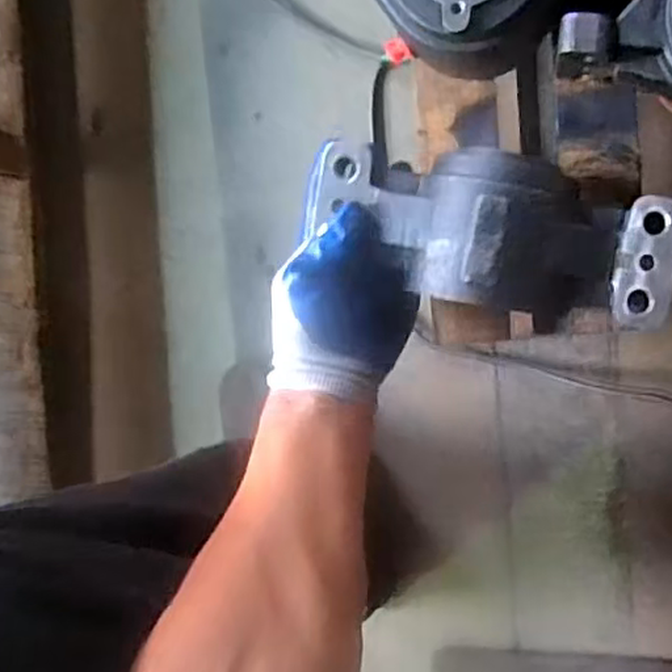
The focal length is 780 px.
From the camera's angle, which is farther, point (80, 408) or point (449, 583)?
point (80, 408)

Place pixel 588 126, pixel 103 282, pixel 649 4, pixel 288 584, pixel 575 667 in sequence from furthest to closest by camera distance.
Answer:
pixel 103 282 > pixel 575 667 > pixel 588 126 > pixel 649 4 > pixel 288 584

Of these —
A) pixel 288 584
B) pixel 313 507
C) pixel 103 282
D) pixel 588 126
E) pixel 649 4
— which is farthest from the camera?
pixel 103 282

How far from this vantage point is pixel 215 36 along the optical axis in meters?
0.74

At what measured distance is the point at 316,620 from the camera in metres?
0.37

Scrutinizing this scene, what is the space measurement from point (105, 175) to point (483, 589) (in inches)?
20.47

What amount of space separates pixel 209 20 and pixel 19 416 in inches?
15.97

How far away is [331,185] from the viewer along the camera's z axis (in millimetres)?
517

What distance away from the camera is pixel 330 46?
70.9cm

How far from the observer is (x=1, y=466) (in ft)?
2.65

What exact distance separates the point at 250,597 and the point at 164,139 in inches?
19.53

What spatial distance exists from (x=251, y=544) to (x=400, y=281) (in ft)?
0.66

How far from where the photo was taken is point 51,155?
2.538ft

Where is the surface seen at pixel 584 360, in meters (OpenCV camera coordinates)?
(0.224, 0.022, 0.667)

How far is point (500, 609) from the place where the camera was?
702 millimetres

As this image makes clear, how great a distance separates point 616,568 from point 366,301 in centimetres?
37.5

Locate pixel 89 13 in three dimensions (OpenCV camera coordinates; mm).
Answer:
(-210, -288, 765)

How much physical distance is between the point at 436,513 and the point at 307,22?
455 mm

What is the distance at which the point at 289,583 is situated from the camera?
0.38m

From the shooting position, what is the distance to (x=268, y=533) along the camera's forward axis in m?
0.40

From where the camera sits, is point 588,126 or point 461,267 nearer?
point 461,267

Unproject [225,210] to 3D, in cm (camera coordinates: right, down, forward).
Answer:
(-9.2, -11.2, 73.9)

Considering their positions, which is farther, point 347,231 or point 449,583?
point 449,583
